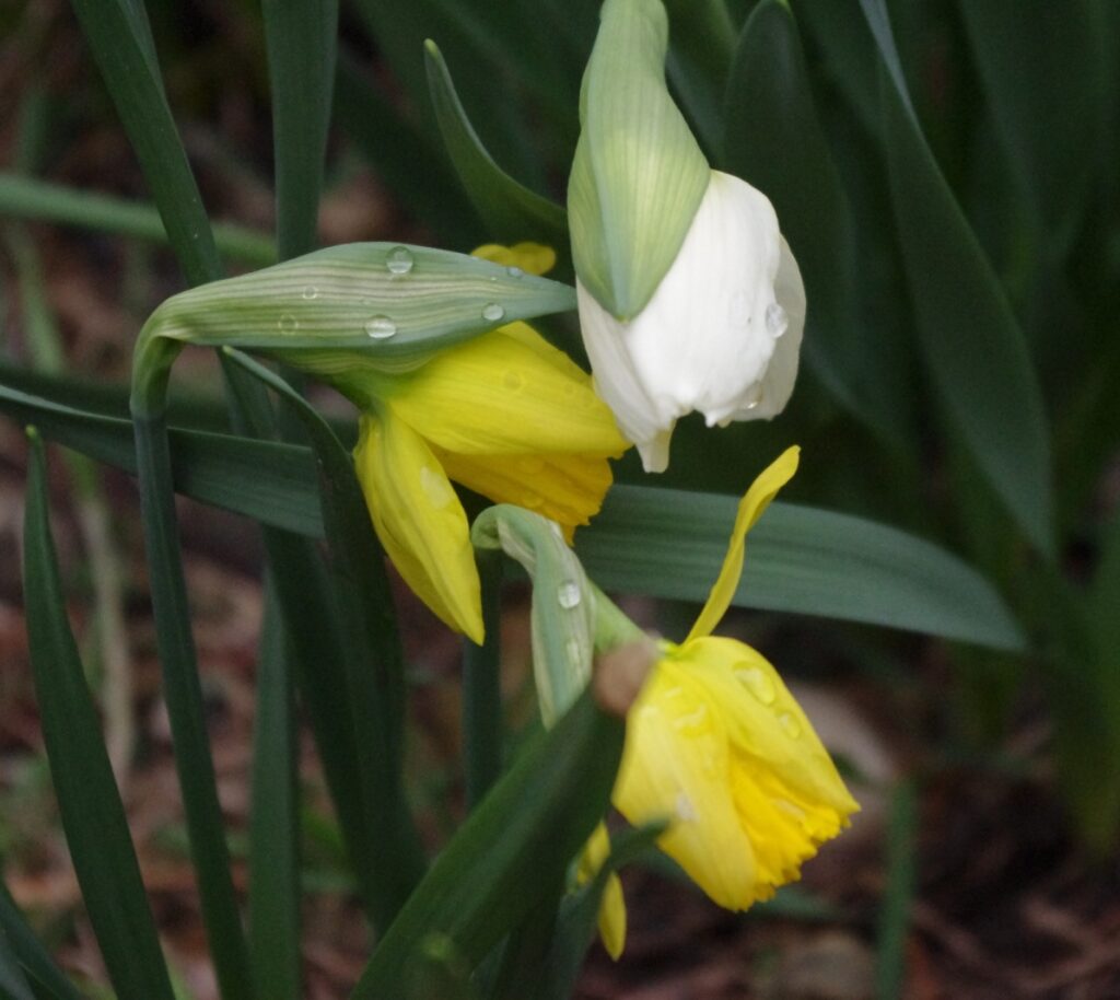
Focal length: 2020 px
The distance between the camera and the green sheath at flower base at pixel (343, 311) comes out to 22 cm.
The distance from the camera to the green leaf at pixel (365, 658) is 25 cm.
Tip to tip, the green sheath at flower base at pixel (343, 311) measures about 5 cm.
